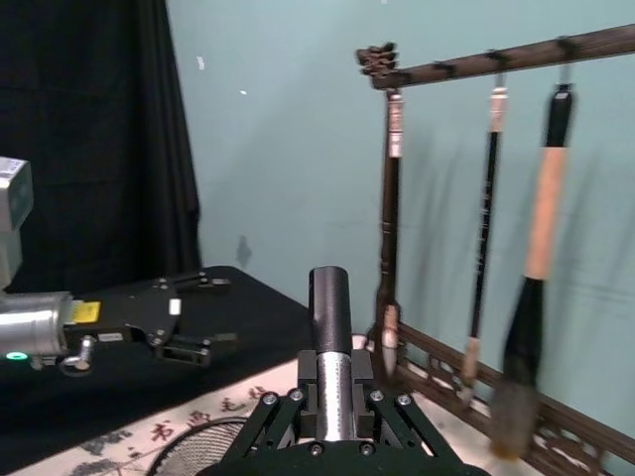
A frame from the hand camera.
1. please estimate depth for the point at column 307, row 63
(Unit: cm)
Around 56.5 centimeters.
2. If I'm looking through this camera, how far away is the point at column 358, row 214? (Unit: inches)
The camera is 21.3 inches from the point at column 358, row 214.
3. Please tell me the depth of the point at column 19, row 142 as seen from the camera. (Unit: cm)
About 72.6 centimeters from the camera.
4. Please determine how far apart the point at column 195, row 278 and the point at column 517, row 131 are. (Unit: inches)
Estimated: 13.7 inches.
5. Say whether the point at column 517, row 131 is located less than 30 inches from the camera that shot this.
yes
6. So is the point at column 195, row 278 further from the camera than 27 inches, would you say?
no
